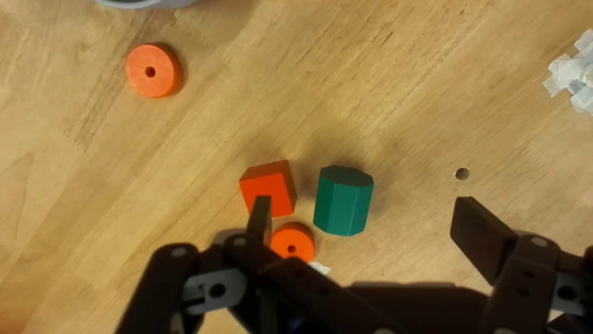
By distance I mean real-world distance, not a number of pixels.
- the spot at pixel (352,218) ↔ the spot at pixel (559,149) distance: 15.2 cm
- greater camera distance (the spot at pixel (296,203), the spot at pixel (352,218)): the spot at pixel (296,203)
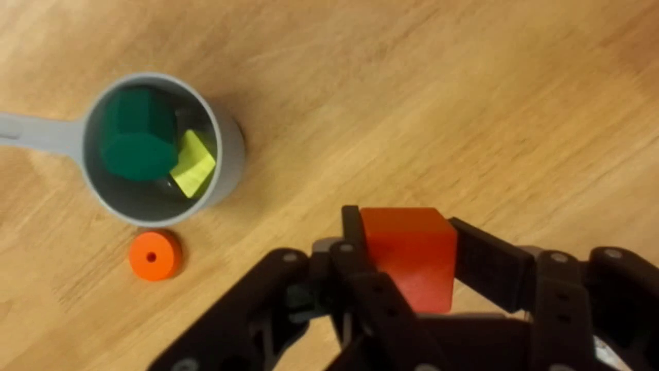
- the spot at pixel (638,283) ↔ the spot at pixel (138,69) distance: 30.2 cm
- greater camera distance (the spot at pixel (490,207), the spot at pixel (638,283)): the spot at pixel (490,207)
